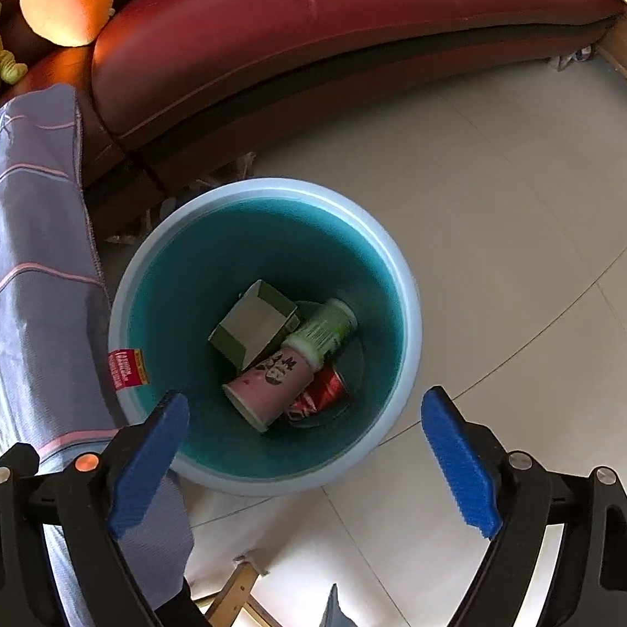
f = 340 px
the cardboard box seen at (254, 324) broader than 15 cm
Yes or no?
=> No.
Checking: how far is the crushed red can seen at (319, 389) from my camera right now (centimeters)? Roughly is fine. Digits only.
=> 39
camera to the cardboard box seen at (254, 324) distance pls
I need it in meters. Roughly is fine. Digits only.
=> 0.38
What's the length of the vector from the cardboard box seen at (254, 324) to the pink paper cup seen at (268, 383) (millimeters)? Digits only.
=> 72
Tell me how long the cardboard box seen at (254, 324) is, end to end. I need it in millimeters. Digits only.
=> 97
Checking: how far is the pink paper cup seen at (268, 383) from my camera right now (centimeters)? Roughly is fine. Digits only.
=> 34
